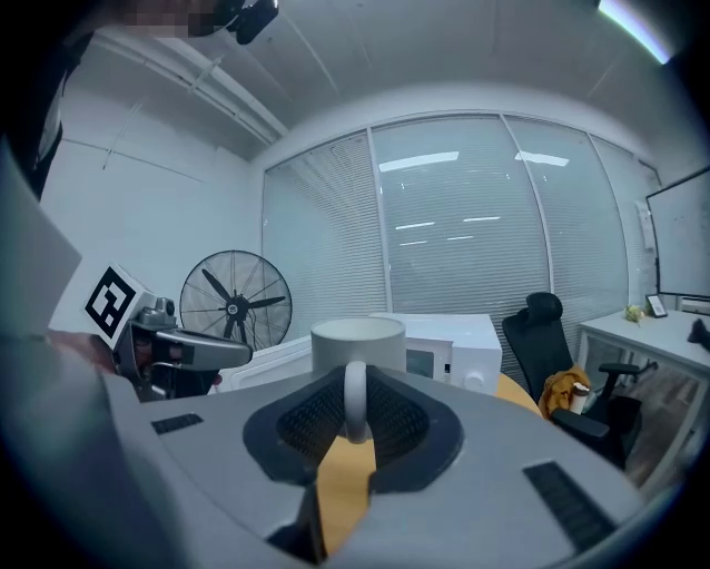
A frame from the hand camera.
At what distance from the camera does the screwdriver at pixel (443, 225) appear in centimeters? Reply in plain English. I don't see any screwdriver in this image.
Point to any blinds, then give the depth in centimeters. (466, 246), 86 cm
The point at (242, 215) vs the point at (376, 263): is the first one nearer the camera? Nope
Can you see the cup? Yep
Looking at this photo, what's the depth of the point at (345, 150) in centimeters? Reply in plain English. The depth is 112 cm.
